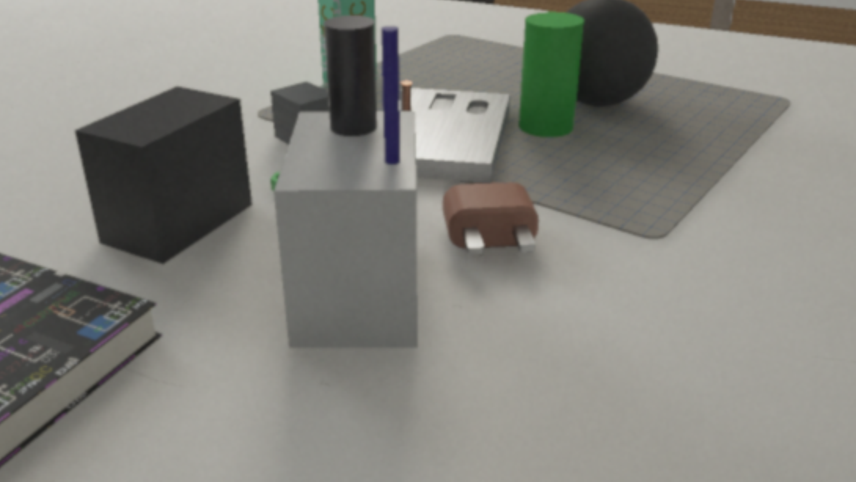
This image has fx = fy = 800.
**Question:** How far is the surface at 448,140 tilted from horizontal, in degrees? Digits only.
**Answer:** 0

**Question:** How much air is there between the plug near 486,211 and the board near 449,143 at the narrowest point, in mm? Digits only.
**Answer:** 36

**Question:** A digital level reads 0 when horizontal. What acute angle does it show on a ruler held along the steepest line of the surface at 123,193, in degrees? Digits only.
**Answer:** 90

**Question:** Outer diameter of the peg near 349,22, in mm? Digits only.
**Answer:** 19

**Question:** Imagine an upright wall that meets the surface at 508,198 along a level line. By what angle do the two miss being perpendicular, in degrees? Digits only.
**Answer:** 1

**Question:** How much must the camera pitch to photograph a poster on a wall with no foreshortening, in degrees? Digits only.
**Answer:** 30

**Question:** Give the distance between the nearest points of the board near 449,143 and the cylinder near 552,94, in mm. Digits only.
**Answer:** 7

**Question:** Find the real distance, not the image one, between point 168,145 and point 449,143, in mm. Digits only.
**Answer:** 155

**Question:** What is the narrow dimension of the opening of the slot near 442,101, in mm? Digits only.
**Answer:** 14

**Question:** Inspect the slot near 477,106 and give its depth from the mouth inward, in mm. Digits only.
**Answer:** 4

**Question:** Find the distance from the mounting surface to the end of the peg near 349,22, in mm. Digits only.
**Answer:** 42

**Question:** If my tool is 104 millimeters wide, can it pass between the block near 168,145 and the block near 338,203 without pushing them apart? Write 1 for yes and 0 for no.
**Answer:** 0

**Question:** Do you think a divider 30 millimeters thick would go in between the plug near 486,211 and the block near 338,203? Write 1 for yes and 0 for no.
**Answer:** 0

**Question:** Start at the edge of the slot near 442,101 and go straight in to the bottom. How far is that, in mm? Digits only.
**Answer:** 4

